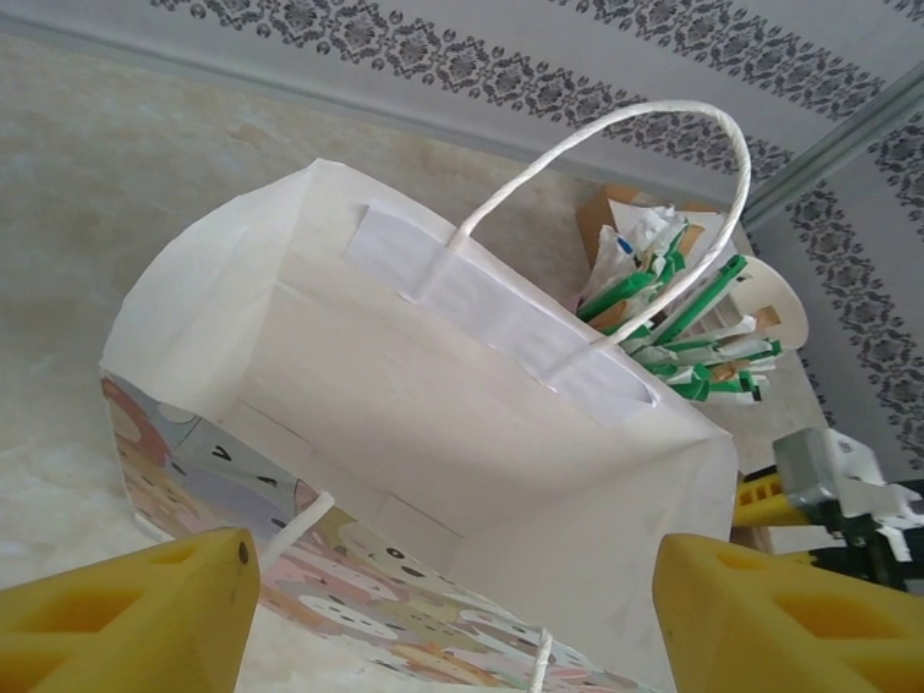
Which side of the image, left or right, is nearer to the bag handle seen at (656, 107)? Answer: Right.
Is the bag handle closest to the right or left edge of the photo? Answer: Right.
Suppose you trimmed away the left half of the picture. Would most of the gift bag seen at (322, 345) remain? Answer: No.
